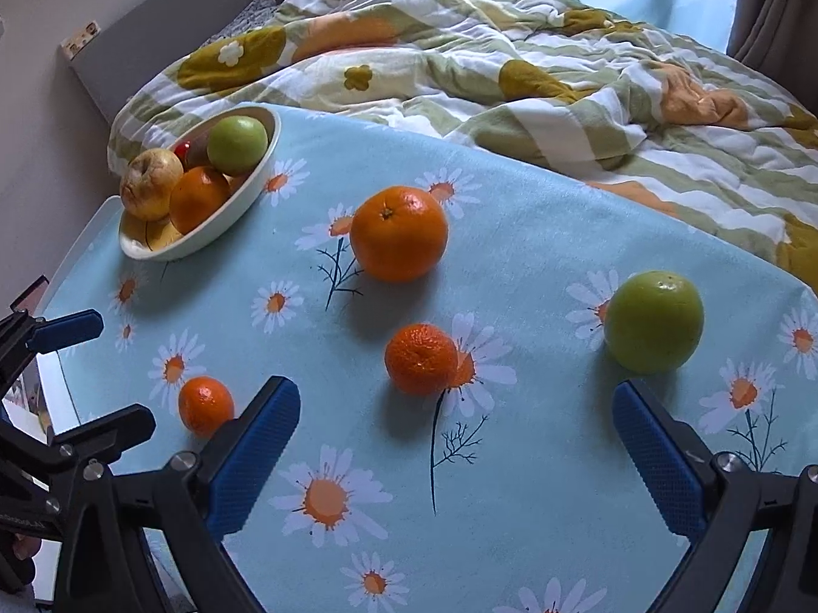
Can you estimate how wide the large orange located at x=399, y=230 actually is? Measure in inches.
~2.2 inches.

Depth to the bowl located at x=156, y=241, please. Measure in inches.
~10.9 inches.

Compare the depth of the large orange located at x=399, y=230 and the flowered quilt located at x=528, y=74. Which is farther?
The flowered quilt.

